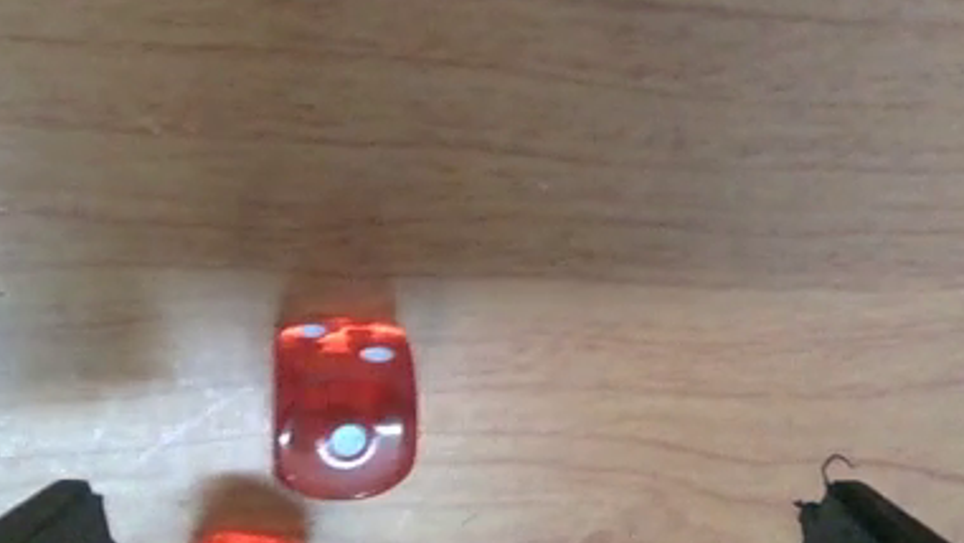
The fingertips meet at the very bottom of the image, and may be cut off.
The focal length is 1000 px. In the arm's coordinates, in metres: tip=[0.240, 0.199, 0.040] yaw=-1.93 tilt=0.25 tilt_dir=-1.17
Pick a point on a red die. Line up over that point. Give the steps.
Red die: pixel (348, 394)
Where the gripper would land: (434, 453)
Gap right in the image ≈ -0.009 m
Gap up in the image ≈ 0.007 m
Image right, in the arm's axes = (cos(yaw), sin(yaw)) = (cos(-1.93), sin(-1.93)) = (-0.352, -0.936)
Image up, in the arm's axes = (-sin(yaw), cos(yaw)) = (0.936, -0.352)
Move = gap right × image right + gap up × image up = -0.009 × (-0.352, -0.936) + 0.007 × (0.936, -0.352) = (0.010, 0.006) m
Target = tip + move = (0.240, 0.199) + (0.010, 0.006) = (0.250, 0.205) m
Distance to move = √(0.010² + 0.006²) = 0.012 m
Lined up before moving (within 0.02 m)? 0.012 < 0.02, so yes
